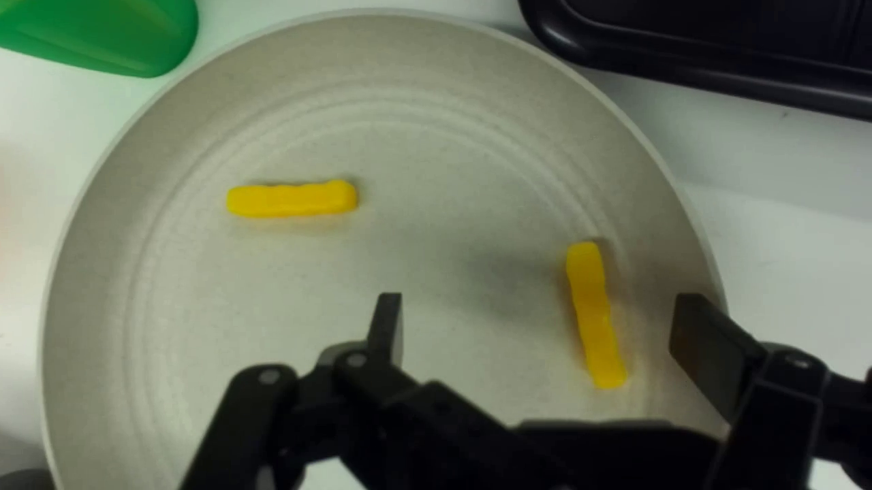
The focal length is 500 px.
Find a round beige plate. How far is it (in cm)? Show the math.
Location: (501, 167)
Endpoints: (55, 273), (681, 206)
Apparent size = sqrt((681 - 55)^2 + (273 - 206)^2) = 630 px
Actual size ≈ 23.5 cm
Depth = focal length * actual size / apparent size = 500 * 23.5 / 630 = 18.7 cm
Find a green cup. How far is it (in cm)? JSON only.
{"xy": [116, 36], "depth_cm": 19.1}
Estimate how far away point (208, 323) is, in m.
0.219
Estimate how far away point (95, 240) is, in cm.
20.3
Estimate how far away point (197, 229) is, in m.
0.220
